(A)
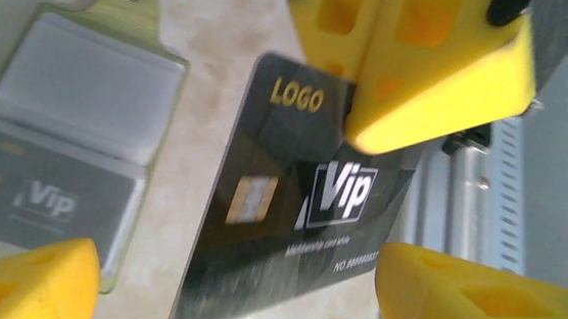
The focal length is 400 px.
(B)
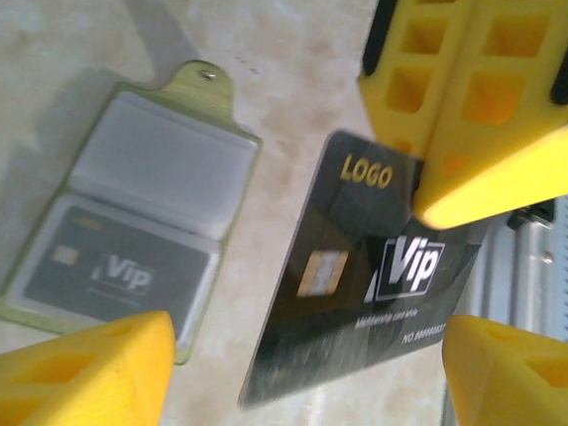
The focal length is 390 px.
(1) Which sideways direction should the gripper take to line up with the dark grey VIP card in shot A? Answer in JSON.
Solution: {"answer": "left"}
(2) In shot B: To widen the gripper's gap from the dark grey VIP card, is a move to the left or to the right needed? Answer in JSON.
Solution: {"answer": "right"}
